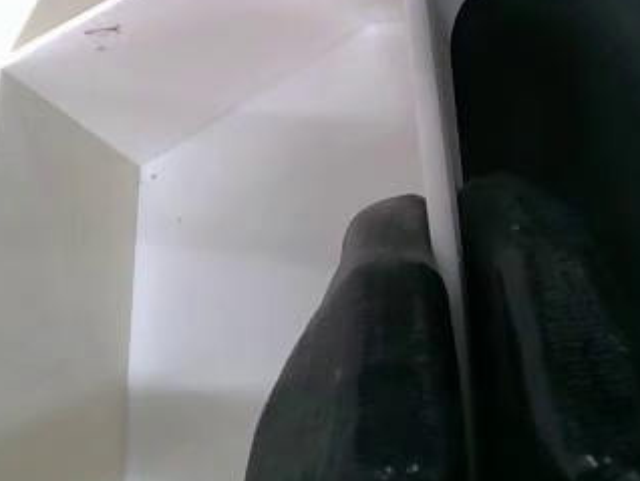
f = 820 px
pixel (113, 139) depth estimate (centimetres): 14.5
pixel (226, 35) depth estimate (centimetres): 13.2
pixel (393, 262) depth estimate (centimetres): 7.4
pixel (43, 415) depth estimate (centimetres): 11.9
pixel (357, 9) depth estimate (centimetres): 13.5
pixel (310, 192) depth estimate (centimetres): 13.7
